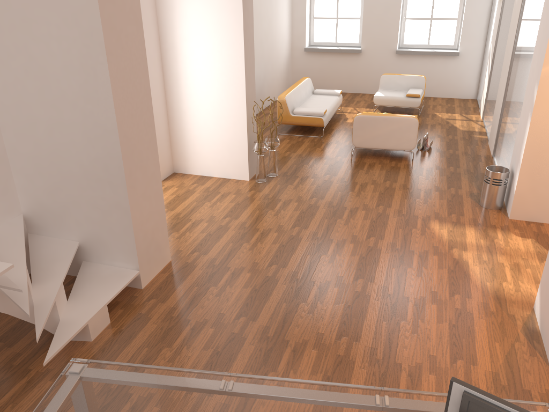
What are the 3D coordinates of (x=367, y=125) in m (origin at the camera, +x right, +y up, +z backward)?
(1.34, 1.15, -6.85)

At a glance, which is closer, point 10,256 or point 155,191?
point 10,256

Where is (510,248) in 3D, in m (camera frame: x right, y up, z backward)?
(2.31, -0.41, -4.66)

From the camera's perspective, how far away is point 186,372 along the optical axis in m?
2.20

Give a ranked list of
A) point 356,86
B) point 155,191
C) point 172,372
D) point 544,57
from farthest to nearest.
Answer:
point 356,86
point 544,57
point 155,191
point 172,372

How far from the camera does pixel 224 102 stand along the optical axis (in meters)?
5.98

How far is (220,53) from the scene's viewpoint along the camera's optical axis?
574 cm

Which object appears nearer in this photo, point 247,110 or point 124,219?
point 124,219

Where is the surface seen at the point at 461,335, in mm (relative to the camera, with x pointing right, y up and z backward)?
(1385, -957, -3514)

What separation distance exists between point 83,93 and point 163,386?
2.29m

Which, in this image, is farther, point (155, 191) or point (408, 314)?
point (155, 191)

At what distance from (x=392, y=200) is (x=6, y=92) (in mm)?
4112

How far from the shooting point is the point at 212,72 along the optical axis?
231 inches

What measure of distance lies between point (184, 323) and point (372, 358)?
1.43m

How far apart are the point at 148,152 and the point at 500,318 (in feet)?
10.2

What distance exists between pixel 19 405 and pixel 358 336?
2.30m

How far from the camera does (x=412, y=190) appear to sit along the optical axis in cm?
599

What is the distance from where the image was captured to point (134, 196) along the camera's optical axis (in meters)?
3.81

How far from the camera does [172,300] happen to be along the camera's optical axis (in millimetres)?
3944

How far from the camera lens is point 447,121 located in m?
8.92

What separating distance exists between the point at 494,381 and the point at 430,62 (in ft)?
29.0

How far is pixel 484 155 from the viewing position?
714cm

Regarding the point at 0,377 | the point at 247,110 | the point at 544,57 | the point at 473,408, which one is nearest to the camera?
the point at 473,408
